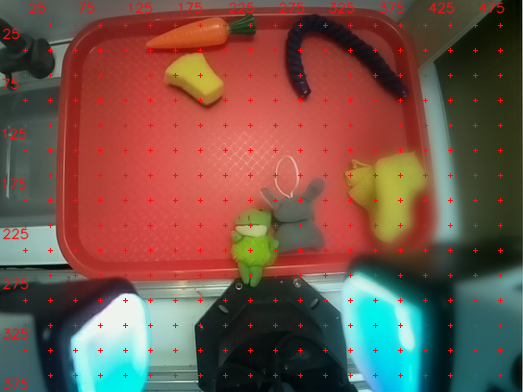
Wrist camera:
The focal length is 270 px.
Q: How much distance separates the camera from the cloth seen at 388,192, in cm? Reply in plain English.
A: I'd say 28 cm.
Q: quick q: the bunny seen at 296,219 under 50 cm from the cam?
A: Yes.
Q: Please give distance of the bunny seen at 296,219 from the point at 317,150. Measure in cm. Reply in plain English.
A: Roughly 9 cm in a straight line.
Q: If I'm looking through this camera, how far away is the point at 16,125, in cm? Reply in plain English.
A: 31 cm or so.
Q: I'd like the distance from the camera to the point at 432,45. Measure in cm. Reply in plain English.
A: That's 28 cm.
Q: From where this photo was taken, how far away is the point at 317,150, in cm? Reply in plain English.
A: 31 cm or so.
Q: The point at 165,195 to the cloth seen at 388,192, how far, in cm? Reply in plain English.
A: My estimate is 24 cm.
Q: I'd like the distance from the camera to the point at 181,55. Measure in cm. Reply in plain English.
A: 31 cm, roughly.
